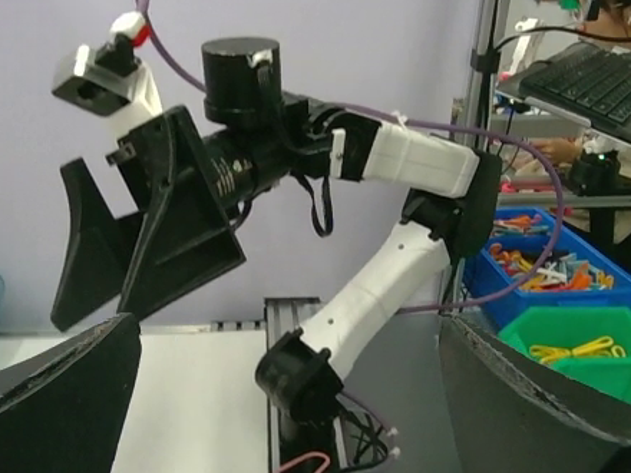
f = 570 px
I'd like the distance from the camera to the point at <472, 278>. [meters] 0.921 meters
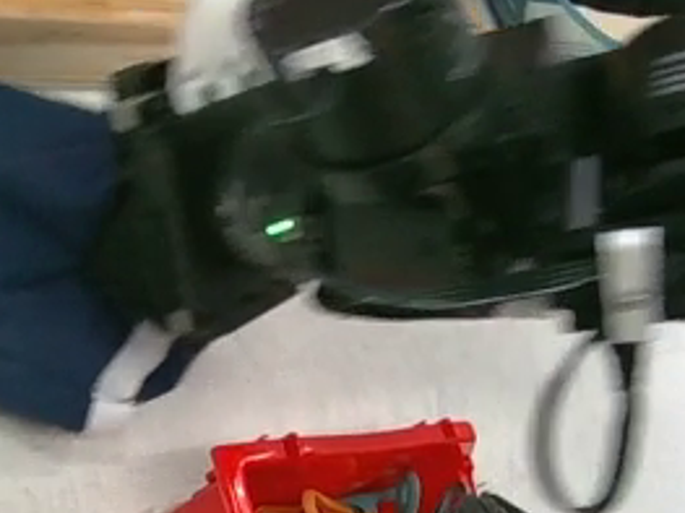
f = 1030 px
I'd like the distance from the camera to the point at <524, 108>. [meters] 0.272 meters
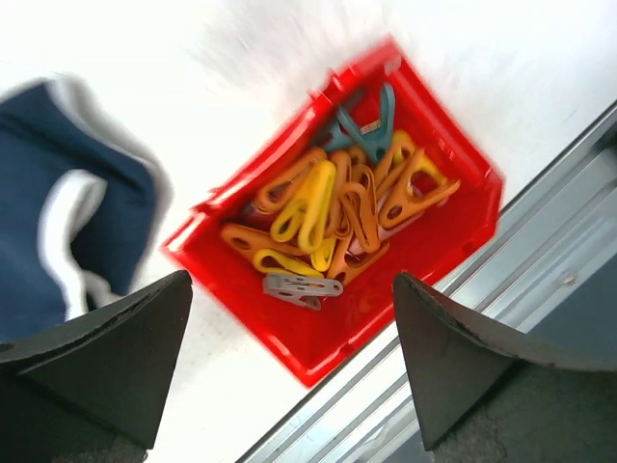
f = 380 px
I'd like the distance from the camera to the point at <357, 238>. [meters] 0.258 meters
